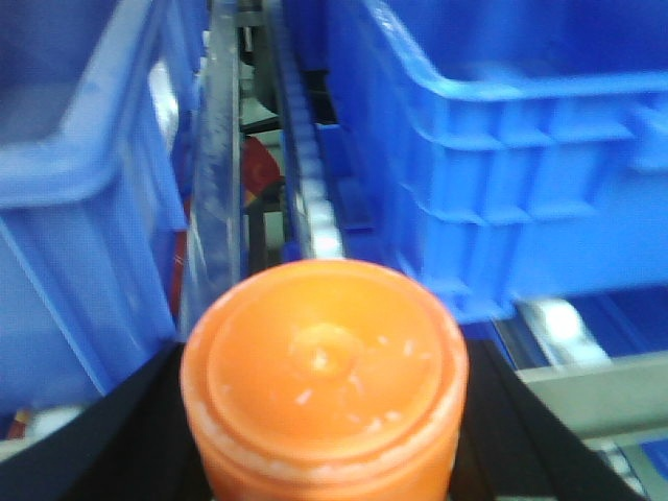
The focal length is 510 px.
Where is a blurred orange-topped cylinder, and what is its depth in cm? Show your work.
Location: (325, 365)
Endpoints: (181, 380), (468, 380)
Apparent size = 468 - 181 = 287 px
Actual size: about 4.6 cm
Depth = focal length * actual size / apparent size = 510 * 4.6 / 287 = 8.2 cm
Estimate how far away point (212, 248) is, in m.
0.377
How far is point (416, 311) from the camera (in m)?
0.091
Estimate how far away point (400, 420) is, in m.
0.075
